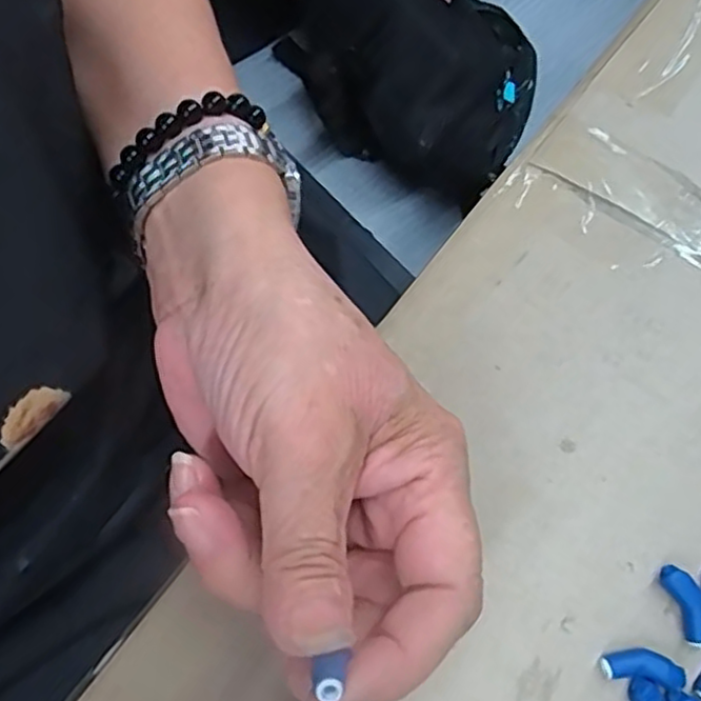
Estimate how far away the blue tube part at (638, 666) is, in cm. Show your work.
Endpoints: (599, 659), (686, 674)
Real span ≈ 2.7 cm
Apparent span = √((686 − 599)² + (674 − 659)²) = 88 px
Focal length ≈ 710 px
Distance = focal length × real span / apparent span = 710 × 2.7 / 88 = 21.8 cm
